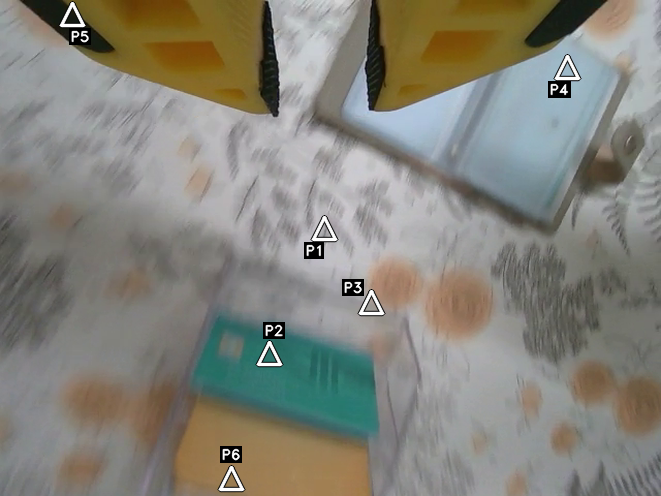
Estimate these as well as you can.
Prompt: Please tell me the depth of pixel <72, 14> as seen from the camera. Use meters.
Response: 0.054

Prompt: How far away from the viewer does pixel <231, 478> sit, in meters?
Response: 0.167

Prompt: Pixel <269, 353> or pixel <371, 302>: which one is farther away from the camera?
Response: pixel <371, 302>

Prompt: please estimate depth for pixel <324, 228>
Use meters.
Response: 0.221

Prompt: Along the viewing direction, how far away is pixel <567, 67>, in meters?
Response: 0.221

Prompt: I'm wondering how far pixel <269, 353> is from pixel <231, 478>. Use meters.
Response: 0.054

